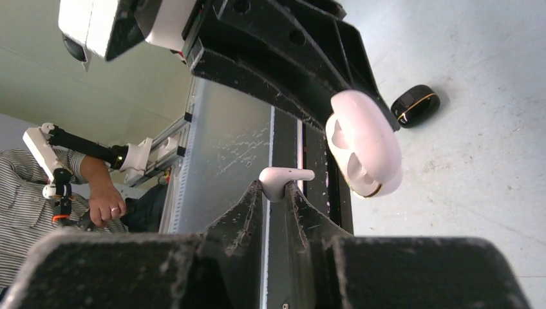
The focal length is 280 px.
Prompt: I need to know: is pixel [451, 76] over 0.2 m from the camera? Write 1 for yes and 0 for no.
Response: 1

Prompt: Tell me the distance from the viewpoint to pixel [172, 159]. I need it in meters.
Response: 0.863 m

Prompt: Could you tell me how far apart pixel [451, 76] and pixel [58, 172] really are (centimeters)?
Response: 90.4 cm

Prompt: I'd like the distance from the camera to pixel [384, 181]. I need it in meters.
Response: 0.126 m

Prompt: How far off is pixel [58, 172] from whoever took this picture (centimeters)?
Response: 73.8 cm

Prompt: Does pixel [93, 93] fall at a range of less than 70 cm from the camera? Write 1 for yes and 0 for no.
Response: 0

